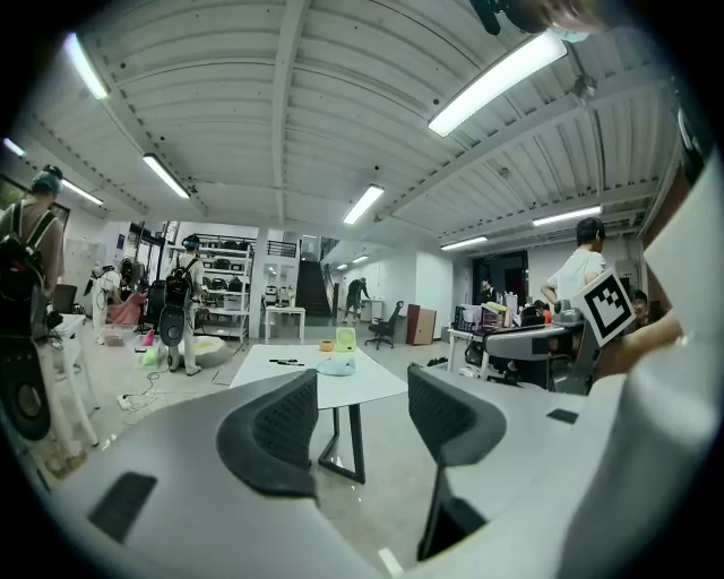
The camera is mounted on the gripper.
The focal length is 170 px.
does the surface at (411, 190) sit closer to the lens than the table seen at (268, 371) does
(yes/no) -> no
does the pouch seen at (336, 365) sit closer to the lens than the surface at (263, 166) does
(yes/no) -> yes
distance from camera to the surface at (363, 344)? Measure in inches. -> 147.5in
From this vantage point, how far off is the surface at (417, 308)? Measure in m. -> 3.857m
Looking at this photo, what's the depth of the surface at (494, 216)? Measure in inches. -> 107.9in
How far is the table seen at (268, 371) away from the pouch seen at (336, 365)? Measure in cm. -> 31.5cm
